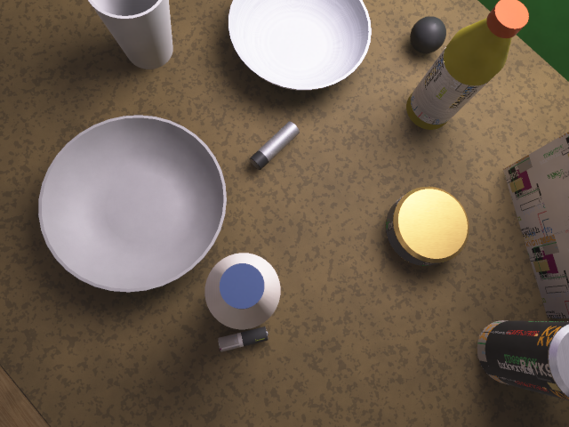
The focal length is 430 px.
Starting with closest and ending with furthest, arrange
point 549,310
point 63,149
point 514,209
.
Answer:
point 63,149, point 549,310, point 514,209

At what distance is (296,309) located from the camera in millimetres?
461

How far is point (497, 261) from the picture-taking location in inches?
19.38

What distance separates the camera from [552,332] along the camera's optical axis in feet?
1.193

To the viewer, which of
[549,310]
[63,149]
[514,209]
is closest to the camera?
[63,149]

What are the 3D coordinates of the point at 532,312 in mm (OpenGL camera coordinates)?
(280, -112, -482)

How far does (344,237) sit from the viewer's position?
1.586ft

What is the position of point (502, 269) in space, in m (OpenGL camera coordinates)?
(0.251, -0.064, -0.491)

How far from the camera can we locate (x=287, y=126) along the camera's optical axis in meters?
0.490

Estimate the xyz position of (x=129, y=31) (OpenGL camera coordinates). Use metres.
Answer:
(-0.156, 0.183, -0.429)

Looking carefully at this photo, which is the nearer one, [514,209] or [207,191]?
[207,191]

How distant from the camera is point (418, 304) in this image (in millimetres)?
473

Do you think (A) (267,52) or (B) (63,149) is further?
(A) (267,52)

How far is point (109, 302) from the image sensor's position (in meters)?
0.446

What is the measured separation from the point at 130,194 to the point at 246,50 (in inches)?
8.53

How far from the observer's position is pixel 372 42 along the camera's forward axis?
54.6 centimetres

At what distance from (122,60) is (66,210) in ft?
0.640

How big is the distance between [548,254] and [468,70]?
22.1 centimetres

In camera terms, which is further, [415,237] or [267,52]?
[267,52]

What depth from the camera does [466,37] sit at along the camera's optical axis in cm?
39.7

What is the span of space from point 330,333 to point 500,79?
0.390 metres

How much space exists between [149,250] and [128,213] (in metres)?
0.048

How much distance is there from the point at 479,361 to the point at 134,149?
1.451 ft
